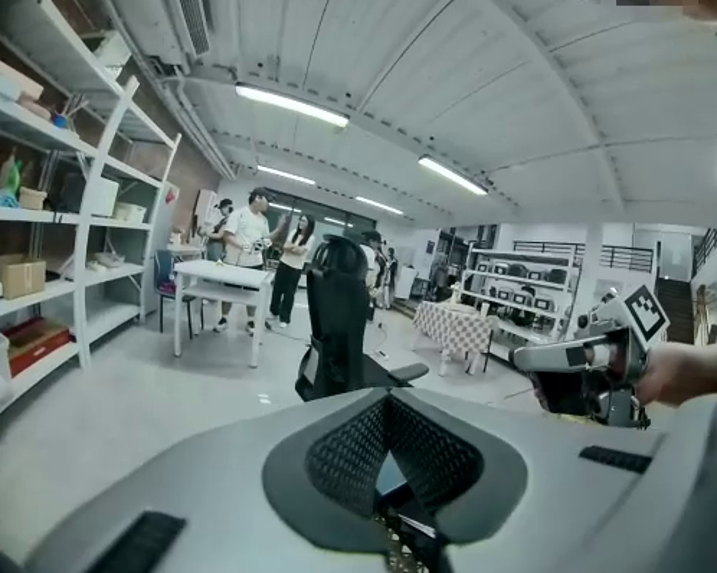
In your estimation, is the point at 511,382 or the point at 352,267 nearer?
the point at 352,267

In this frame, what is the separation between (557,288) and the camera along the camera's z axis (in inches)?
89.82

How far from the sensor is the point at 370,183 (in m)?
4.30

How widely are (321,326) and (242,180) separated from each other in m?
5.07

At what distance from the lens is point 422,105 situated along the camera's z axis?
1.77 meters

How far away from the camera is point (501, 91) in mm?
1208

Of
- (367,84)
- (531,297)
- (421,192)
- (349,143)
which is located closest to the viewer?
(367,84)

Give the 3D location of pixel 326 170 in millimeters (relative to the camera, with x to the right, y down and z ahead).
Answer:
(-673, -2245, 3927)

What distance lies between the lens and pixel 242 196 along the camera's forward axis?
15.164 ft

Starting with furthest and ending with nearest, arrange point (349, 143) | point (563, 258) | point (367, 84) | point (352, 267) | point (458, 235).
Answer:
point (458, 235) → point (349, 143) → point (563, 258) → point (367, 84) → point (352, 267)

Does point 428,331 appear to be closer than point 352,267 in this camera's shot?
No

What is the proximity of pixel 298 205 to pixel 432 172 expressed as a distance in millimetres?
3078

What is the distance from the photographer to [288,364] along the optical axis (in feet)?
6.55

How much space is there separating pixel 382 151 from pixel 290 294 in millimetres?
2505

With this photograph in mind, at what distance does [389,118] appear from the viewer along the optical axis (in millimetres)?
2148

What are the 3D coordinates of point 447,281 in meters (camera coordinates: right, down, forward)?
(2.057, -0.113, 4.766)

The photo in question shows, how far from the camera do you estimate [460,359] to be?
281.3 centimetres

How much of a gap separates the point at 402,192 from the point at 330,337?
4.27 meters

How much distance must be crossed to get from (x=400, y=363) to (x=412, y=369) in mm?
1634

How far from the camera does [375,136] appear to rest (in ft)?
7.52

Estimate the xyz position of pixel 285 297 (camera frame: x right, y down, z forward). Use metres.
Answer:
(-0.993, 0.148, 2.934)

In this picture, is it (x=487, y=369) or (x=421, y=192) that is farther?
(x=421, y=192)

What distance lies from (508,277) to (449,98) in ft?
8.82
